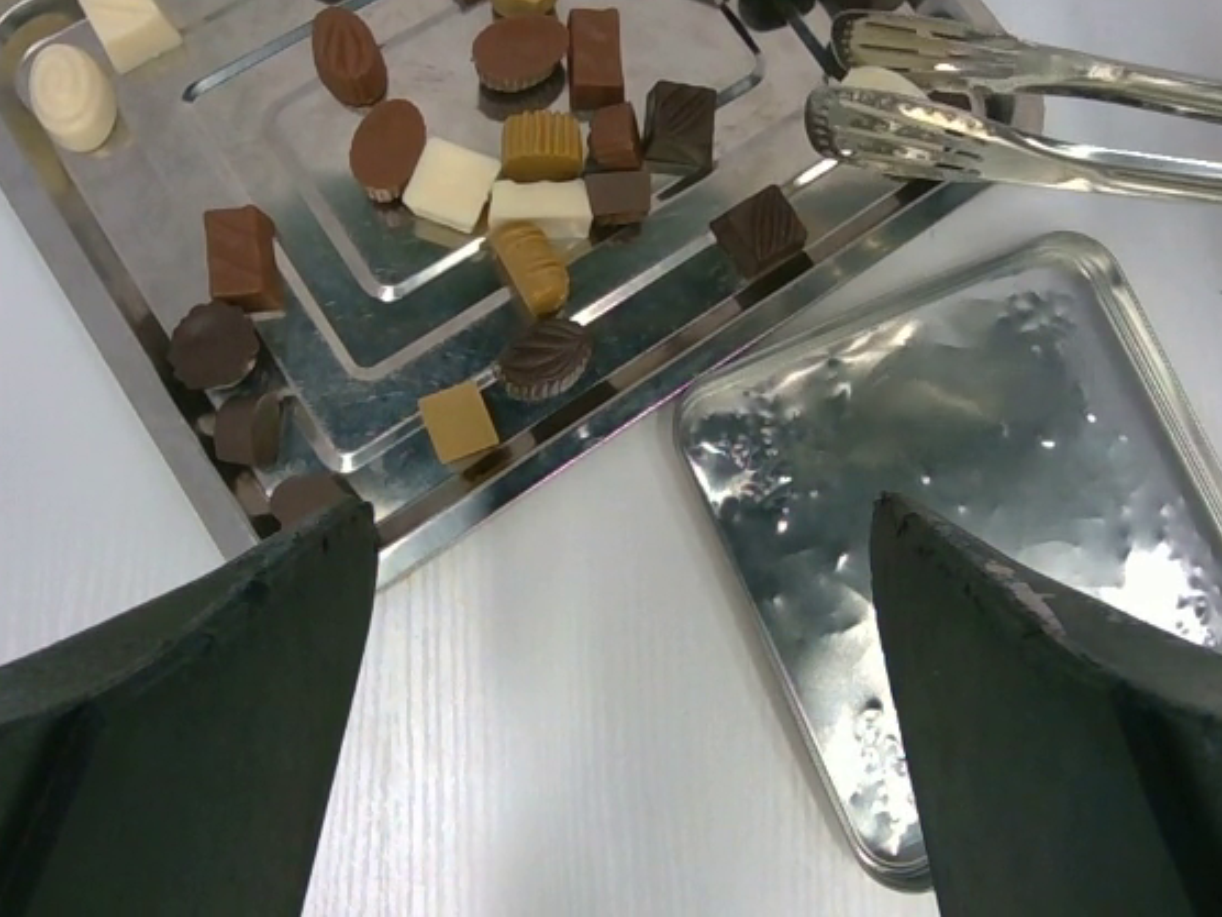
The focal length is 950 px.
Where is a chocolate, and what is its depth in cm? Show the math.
Pixel: (348, 60)
Opposite edges: (323, 9), (370, 103)
Apparent size = √((370 - 323)² + (103 - 9)²) = 105 px
Physical size ≈ 3.8 cm
Distance from the camera = focal length × physical size / apparent size = 950 × 3.8 / 105 = 34.4 cm
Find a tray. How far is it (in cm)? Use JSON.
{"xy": [231, 135], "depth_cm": 34.4}
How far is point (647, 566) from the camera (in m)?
0.330
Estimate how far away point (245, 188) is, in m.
0.341
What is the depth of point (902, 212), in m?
0.356
